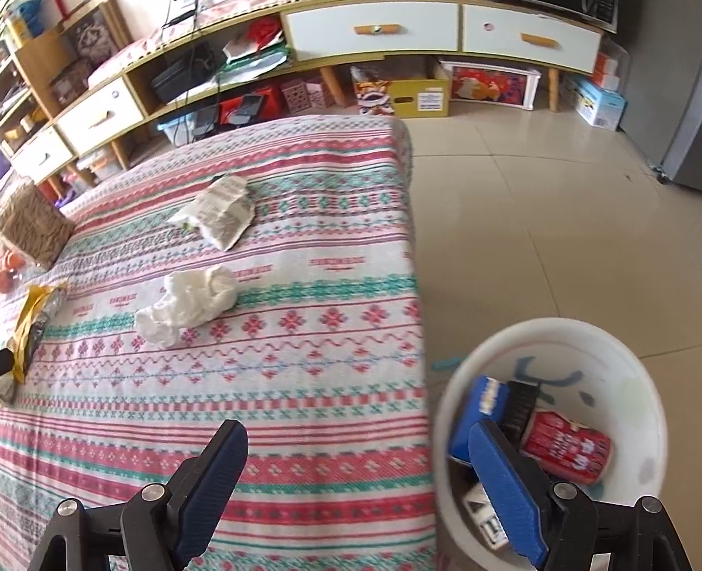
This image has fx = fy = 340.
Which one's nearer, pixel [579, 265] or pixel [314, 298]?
pixel [314, 298]

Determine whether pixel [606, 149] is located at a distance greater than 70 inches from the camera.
nope

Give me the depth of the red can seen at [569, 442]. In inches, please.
8.1

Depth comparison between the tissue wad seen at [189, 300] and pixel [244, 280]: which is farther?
pixel [244, 280]

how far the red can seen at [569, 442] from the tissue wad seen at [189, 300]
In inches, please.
12.2

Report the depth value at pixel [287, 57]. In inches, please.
31.3

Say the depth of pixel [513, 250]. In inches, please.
24.2

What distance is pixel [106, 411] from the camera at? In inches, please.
8.1

